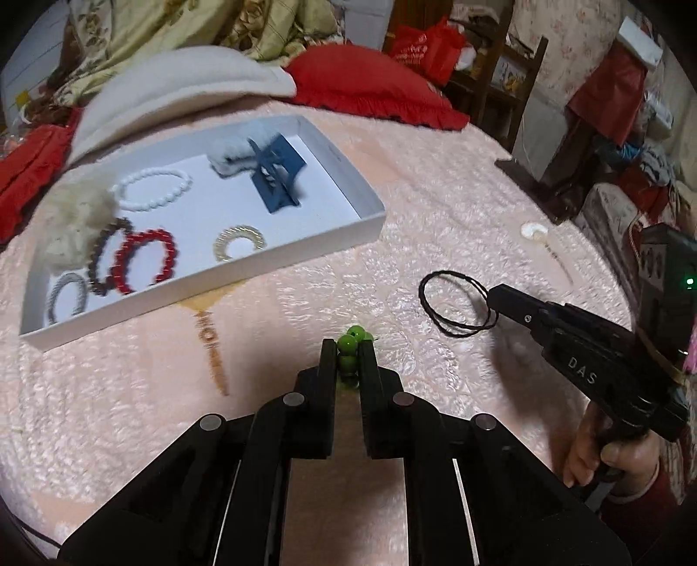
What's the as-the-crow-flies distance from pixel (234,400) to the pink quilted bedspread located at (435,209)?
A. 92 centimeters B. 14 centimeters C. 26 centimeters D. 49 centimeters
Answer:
C.
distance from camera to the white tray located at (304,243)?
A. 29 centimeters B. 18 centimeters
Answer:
B.
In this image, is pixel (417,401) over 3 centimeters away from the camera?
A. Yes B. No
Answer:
A.
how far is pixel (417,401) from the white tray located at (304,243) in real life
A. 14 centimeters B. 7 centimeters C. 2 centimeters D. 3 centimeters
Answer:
A.
